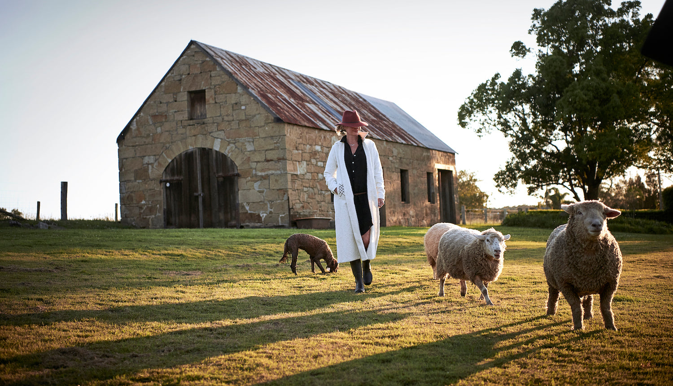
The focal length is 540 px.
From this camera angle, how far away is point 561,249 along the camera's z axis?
17.3ft

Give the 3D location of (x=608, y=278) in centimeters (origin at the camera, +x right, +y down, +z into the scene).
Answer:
(250, 78, 497)

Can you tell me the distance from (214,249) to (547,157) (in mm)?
20285

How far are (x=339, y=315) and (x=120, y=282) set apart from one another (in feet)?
11.5

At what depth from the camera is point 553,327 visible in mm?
5109

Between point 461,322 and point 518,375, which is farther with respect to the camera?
point 461,322

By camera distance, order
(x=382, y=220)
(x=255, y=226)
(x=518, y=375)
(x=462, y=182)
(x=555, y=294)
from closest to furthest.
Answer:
(x=518, y=375) → (x=555, y=294) → (x=255, y=226) → (x=382, y=220) → (x=462, y=182)

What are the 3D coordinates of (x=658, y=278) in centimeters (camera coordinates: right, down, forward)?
(490, 130, 823)

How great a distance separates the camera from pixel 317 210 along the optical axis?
1814 cm

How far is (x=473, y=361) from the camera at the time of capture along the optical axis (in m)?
4.04

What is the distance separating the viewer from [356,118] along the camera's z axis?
7.54 meters

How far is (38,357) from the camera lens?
156 inches

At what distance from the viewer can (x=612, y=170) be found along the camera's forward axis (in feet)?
83.8

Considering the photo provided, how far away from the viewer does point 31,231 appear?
1309 cm

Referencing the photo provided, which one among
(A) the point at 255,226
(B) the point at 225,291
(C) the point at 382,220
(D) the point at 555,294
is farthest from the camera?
(C) the point at 382,220

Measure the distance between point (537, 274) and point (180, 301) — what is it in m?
5.82

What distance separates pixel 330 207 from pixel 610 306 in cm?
1411

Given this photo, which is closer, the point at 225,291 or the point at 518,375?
the point at 518,375

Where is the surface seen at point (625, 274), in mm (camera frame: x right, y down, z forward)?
(4703, 1324, 8805)

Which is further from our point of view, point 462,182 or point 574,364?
point 462,182

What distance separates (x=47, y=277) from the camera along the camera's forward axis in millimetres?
7426

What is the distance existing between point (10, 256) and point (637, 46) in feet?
84.9

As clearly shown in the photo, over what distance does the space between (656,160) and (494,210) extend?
1138cm
